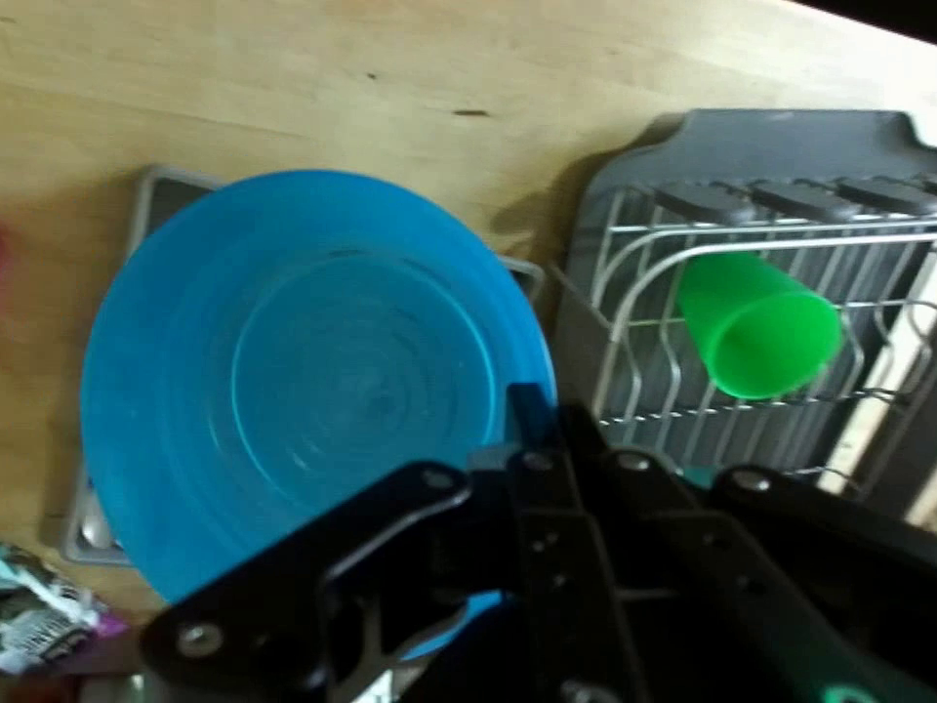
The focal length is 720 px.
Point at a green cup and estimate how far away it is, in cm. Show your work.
Position in the image: (779, 338)
Edge pixels: (733, 253), (791, 389)
Apparent size = sqrt((791 - 733)**2 + (389 - 253)**2) = 148 px
True size ~ 9.2 cm
Distance from the camera = focal length * true size / apparent size = 720 * 9.2 / 148 = 44.8 cm
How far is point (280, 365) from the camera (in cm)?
20.2
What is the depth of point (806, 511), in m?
0.111
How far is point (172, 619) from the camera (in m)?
0.088
